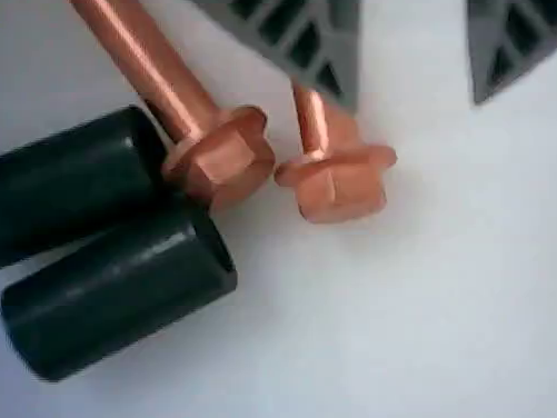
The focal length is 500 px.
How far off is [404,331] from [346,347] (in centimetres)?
2.5

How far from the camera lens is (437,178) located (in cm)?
20.7

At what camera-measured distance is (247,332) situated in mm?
210

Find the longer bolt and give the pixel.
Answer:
[155,59]

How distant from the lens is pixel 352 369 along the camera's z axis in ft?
0.69

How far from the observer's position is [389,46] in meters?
0.20

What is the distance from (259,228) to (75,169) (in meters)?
0.08

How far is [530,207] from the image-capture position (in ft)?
0.68

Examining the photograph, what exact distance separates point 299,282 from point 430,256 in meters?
0.06

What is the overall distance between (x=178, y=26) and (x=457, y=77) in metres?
0.12

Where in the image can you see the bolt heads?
(331, 178)

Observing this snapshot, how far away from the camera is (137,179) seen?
0.534ft

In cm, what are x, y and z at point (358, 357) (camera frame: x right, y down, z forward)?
(3.3, 6.2, 20.9)

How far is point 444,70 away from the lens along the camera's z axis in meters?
0.20

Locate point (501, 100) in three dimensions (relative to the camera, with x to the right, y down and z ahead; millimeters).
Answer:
(93, -45, 205)

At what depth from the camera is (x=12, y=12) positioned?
0.20 metres
